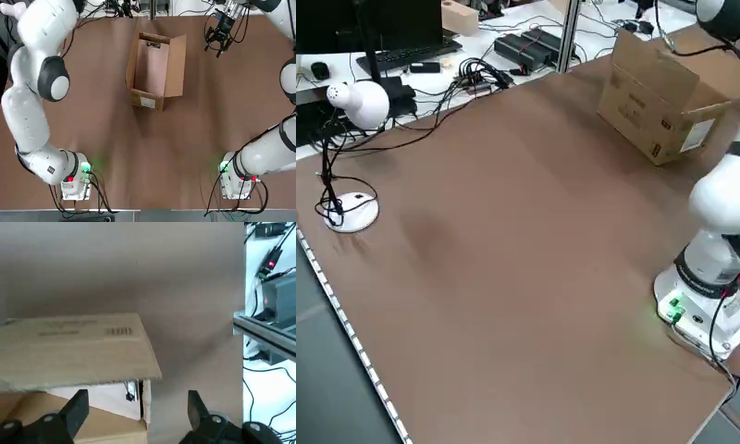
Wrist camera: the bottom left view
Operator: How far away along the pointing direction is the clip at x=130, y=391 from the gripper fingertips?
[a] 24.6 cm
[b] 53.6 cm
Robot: a
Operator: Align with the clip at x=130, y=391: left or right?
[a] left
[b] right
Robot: a
